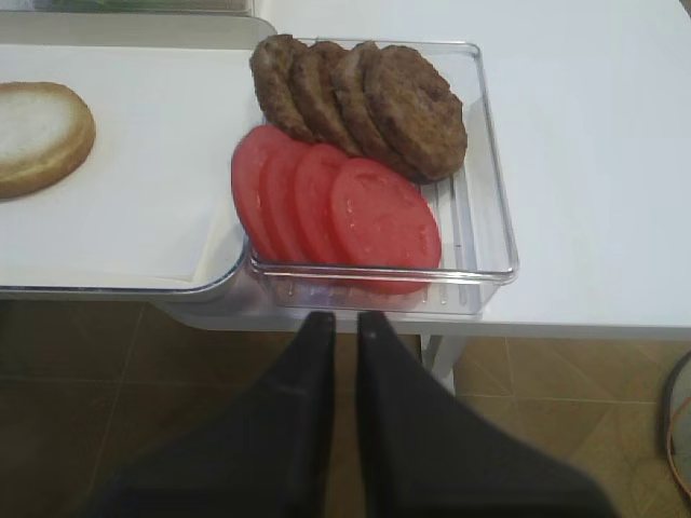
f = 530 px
Sideways, where's the tomato slices @ <337, 210> compared to the fingertips? Use m.
Answer: 0.004 metres left.
If the hand keeps moving straight where it points, how far until the fingertips are level with the tomato slices @ <337, 210>?
1) 0.264 metres
2) 0.156 metres
3) 0.092 metres
Answer: 2
